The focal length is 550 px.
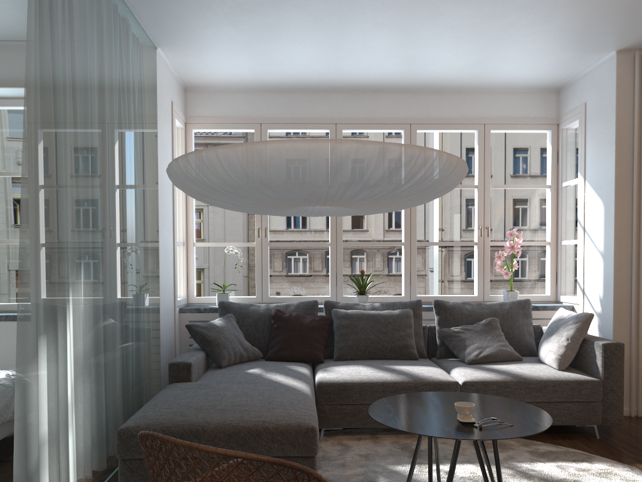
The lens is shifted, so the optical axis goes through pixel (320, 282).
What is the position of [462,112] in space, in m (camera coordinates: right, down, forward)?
(1.31, -1.57, 5.14)

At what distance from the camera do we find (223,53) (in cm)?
421

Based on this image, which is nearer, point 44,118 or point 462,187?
point 44,118

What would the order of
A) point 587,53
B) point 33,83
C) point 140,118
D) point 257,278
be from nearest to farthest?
point 33,83
point 140,118
point 587,53
point 257,278

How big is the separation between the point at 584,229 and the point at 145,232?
3557 millimetres

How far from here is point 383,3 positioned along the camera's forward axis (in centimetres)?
343

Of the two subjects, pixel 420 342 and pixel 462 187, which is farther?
pixel 462 187

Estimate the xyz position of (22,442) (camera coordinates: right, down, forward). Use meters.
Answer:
(-1.15, 0.62, 2.14)

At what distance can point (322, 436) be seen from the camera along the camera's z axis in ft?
12.1

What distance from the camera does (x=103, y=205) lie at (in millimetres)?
3007

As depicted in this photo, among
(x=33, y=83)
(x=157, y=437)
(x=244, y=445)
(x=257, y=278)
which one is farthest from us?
(x=257, y=278)

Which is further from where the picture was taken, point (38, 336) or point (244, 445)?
point (244, 445)

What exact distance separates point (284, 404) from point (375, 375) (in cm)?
99

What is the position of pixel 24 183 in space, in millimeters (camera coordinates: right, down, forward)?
(-1158, -387, 2168)

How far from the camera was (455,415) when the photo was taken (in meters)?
2.59

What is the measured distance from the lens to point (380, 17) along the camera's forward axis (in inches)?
142

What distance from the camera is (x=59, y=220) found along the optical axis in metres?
2.47

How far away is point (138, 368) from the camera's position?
11.9ft

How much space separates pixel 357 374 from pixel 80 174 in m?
2.13

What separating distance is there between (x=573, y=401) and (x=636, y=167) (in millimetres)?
1874

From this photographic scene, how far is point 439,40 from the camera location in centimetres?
400

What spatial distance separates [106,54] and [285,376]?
7.21ft

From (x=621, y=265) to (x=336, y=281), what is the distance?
7.70 feet
